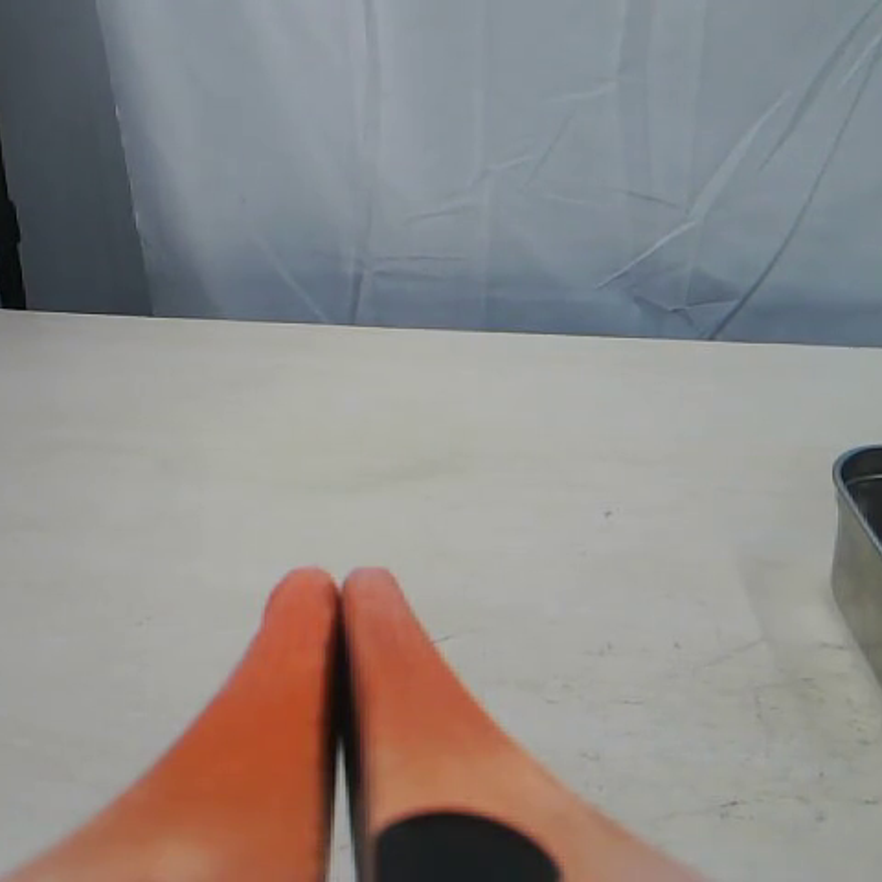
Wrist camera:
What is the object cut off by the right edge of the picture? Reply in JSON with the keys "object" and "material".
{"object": "open container", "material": "metal"}
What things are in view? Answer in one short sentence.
An orange gripper, a pale tabletop, a metal container and a wrinkled grey sheet hanging behind are in view.
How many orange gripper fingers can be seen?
Two fingers
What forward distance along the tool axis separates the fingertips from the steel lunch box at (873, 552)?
around 21.0 cm
